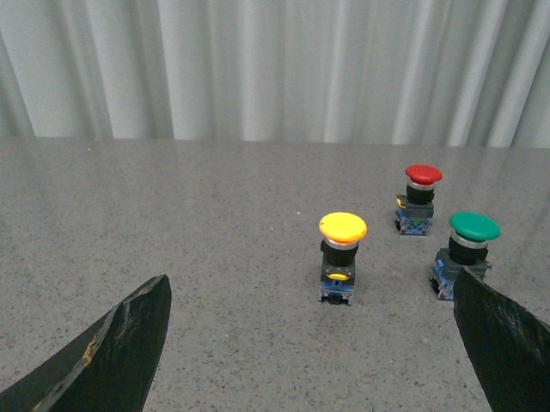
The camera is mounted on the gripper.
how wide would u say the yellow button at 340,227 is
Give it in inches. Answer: 1.5 inches
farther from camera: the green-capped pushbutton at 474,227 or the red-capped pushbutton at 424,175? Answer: the red-capped pushbutton
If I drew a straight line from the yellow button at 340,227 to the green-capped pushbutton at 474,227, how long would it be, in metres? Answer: 0.110 metres
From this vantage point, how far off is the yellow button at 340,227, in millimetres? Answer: 277 millimetres
